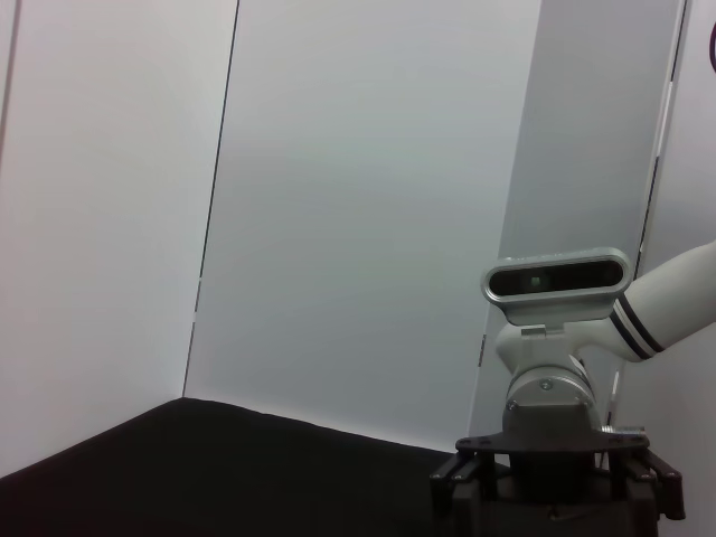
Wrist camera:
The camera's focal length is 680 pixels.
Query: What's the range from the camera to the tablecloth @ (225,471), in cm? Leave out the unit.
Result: 74.1
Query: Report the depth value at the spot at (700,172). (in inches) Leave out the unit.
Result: 49.9
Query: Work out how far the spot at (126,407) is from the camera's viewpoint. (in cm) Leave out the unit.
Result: 79.7
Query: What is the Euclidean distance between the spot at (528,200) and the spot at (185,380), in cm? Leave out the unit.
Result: 80.3
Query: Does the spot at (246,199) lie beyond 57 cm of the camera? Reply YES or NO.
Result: YES.
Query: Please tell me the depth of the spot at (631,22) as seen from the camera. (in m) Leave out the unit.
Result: 1.358
